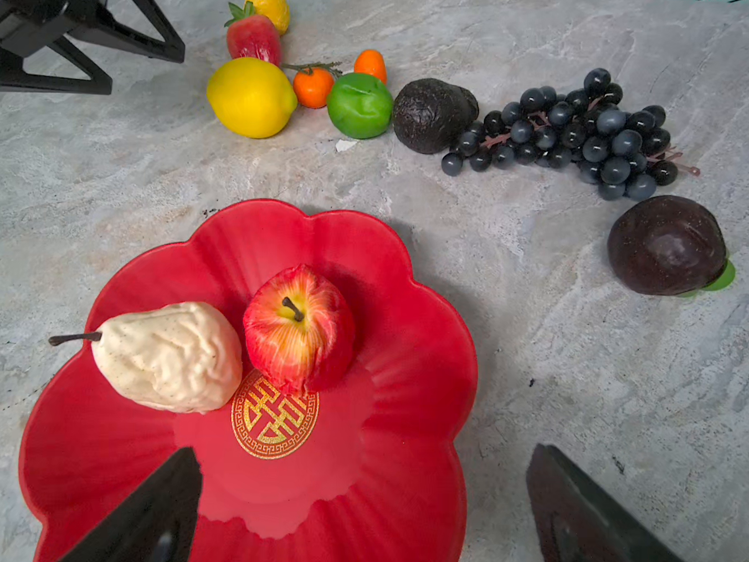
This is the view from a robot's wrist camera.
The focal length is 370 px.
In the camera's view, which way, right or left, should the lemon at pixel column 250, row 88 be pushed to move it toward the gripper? right
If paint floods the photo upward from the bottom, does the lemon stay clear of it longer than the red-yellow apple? yes
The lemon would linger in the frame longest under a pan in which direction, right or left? left
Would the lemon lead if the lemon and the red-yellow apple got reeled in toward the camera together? no
